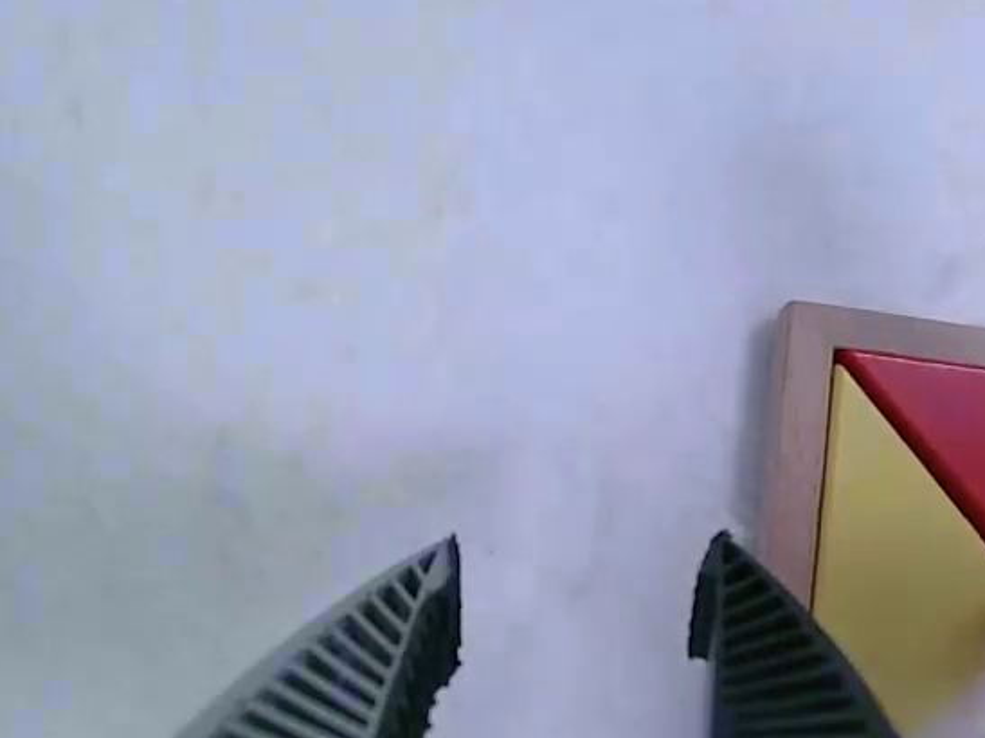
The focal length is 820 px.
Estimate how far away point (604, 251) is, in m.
0.173
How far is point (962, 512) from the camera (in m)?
0.162
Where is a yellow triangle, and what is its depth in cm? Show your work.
Position in the image: (919, 602)
Edge pixels: (814, 596), (944, 495)
Size in pixels = sqrt((944 - 814)**2 + (596 - 495)**2) = 165 px
Real size ~ 3.3 cm
Distance from the camera = focal length * real size / size in pixels = 820 * 3.3 / 165 = 16.4 cm
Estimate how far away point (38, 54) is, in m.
0.172
